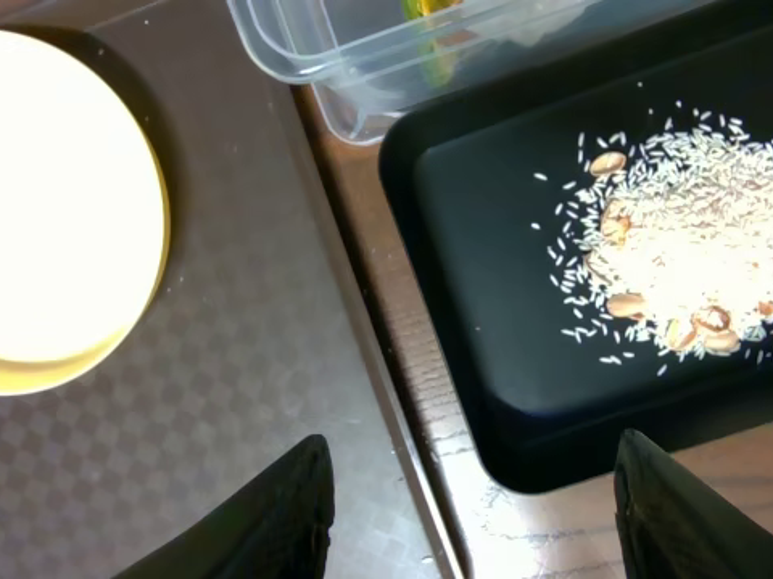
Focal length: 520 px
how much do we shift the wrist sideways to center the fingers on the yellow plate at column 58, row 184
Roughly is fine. Should be 22 centimetres left.
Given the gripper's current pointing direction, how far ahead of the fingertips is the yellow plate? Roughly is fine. I'd say 20 centimetres.
